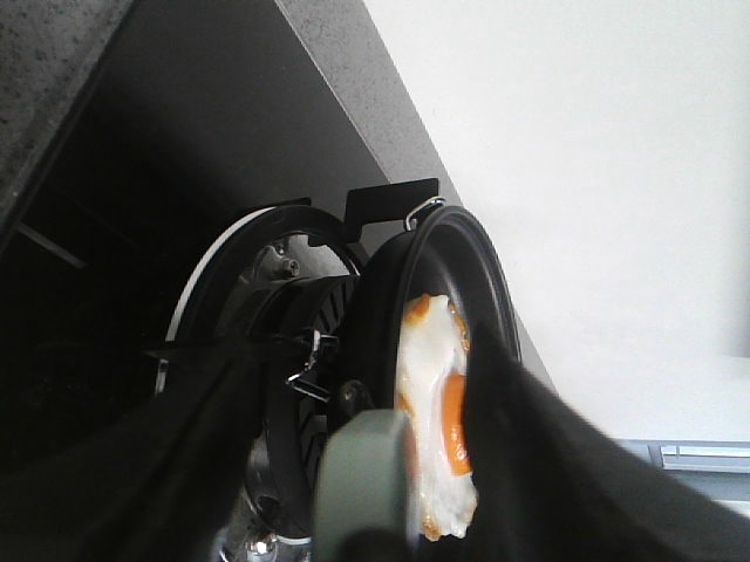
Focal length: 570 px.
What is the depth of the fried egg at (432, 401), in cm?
23.7
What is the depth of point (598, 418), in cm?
107.2
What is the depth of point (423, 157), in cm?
49.1
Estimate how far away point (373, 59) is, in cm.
41.3
